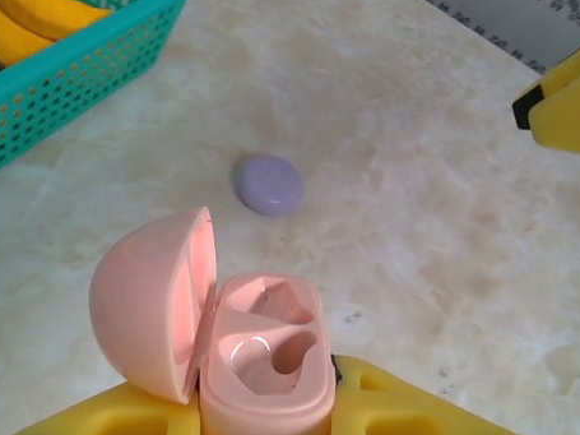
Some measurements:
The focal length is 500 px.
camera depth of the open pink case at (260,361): 8.3cm.
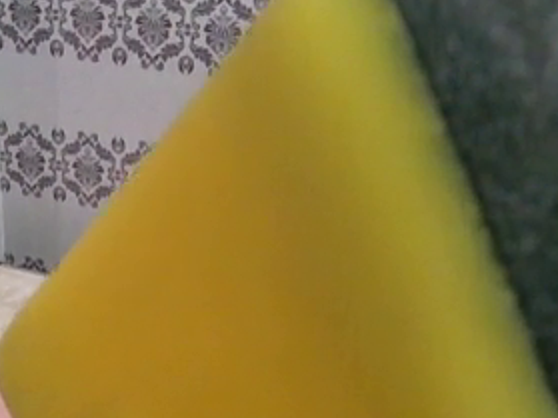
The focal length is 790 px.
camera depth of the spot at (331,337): 3.4cm.
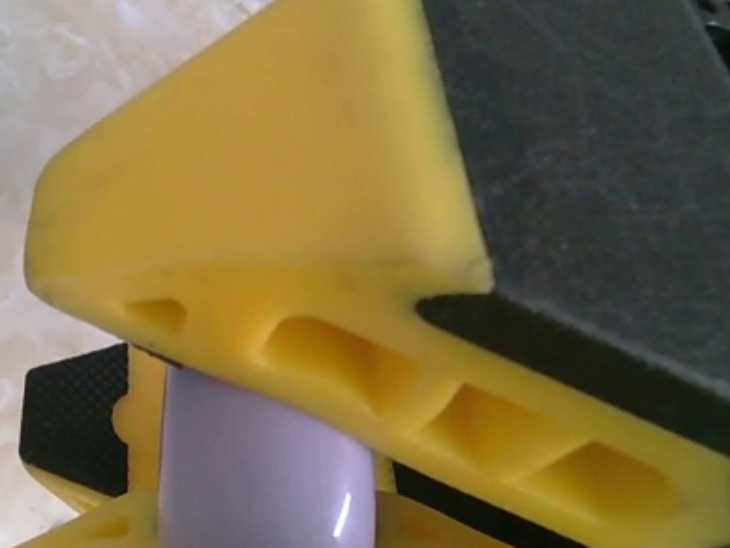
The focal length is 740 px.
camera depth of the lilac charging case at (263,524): 6.3cm.
